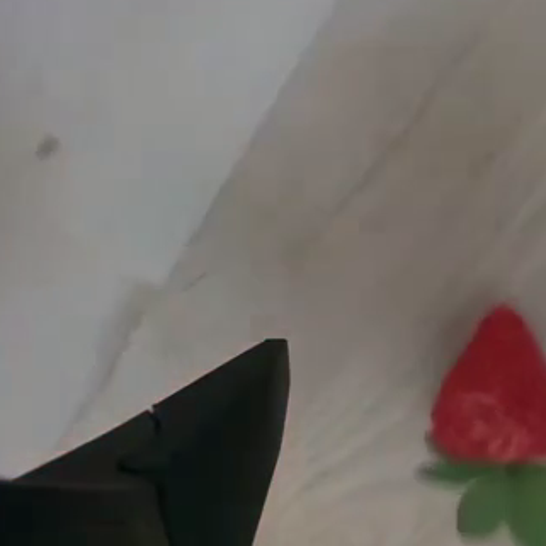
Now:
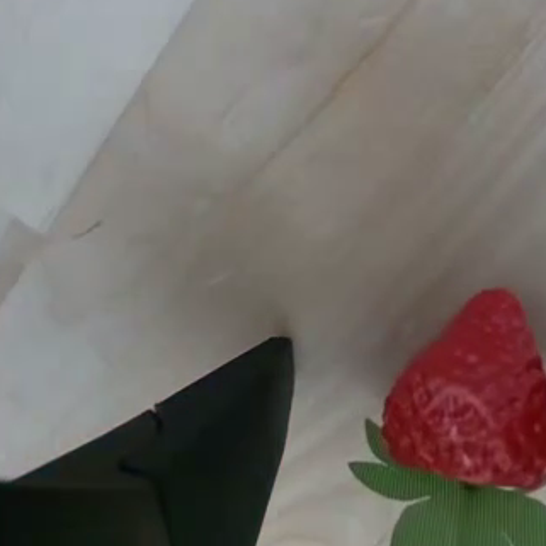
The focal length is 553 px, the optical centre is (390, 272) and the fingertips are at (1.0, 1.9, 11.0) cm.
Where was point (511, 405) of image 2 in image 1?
[522, 400]
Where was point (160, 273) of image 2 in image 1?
[246, 313]
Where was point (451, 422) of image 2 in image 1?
[478, 420]
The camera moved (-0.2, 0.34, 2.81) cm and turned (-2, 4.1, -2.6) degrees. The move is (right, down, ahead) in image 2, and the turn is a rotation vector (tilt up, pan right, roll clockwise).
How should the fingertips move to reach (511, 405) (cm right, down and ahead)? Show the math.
Same point in image 1: (522, 400)
Lens distortion: small
Without the rotation = (522, 400) rotated by (2, -4.1, 2.6) degrees = (475, 383)
Disparity in x = 475 − 511 = -36 px
Pixels from centre = 475 − 390 = 85 px
Depth = (focal length × move right − pixels from centre × move ahead) / disparity = (553 × (-0.2) − 85 × 2.81) / (-36) = (-110.6 − 238.85) / (-36) = -349.45 / (-36) = 9.7 cm
Right of the camera = (x − centre x) × depth / focal length = (511 − 390) × 9.7 / 553 = 2.1 cm
Down from the camera = (y − centre y) × depth / focal length = (405 − 272) × 9.7 / 553 = 2.3 cm
Offset = (right, down, depth) − fingertips = (2.1, 2.3, 9.7) − (1.0, 1.9, 11.0) = (1.1, 0.4, -1.3) cm
Would the fingertips close on that exact spot? yes
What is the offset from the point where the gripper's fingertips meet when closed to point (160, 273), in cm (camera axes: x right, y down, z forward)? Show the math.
Same point in image 1: (246, 313)
Lens distortion: small
Without the rotation = (246, 313) rotated by (2, -4.1, 2.6) degrees = (202, 287)
Disparity in x = 202 − 160 = 42 px
Pixels from centre = 202 − 390 = -188 px
Depth = (focal length × move right − pixels from centre × move ahead) / disparity = (553 × (-0.2) − (-188) × 2.81) / 42 = (-110.6 − (-528.28)) / 42 = 417.68 / 42 = 9.9 cm
Right of the camera = (x − centre x) × depth / focal length = (160 − 390) × 9.9 / 553 = -4.1 cm
Down from the camera = (y − centre y) × depth / focal length = (273 − 272) × 9.9 / 553 = 0.0 cm
Offset = (right, down, depth) − fingertips = (-4.1, 0.0, 9.9) − (1.0, 1.9, 11.0) = (-5.1, -1.9, -1.1) cm
Would the fingertips close on that exact spot? no
